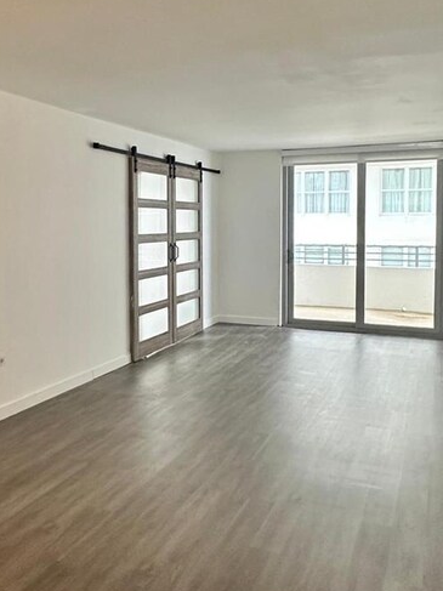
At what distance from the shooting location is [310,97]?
4497mm

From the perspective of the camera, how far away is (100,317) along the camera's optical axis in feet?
18.5

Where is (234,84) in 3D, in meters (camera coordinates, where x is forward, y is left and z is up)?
(4.05, -0.10, 1.58)

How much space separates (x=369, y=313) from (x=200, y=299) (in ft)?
7.90

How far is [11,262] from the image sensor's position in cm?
443

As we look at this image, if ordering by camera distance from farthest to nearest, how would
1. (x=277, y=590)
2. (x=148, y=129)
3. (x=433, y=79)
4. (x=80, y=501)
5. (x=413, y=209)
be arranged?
1. (x=413, y=209)
2. (x=148, y=129)
3. (x=433, y=79)
4. (x=80, y=501)
5. (x=277, y=590)

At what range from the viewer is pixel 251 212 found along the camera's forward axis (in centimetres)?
837

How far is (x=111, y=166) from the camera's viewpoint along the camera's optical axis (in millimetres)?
5666

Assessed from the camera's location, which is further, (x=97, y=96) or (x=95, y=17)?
(x=97, y=96)

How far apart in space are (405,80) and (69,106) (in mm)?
2790

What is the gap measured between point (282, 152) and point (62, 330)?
4.48 m

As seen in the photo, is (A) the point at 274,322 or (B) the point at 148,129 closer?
(B) the point at 148,129

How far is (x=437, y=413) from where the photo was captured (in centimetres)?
471

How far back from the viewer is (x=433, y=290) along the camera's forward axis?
773cm

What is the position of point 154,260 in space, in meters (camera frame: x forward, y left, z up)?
(6.66, 0.81, 0.44)

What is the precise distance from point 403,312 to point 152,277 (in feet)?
12.1

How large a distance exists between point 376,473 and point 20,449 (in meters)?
2.35

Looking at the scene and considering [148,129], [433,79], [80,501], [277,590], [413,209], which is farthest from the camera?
[413,209]

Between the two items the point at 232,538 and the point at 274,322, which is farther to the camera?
the point at 274,322

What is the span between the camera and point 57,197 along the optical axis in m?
4.91

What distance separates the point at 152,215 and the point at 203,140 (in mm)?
1251

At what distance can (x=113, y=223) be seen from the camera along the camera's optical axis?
5749mm

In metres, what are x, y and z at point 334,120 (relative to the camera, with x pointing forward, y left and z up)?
(5.58, -1.14, 1.78)
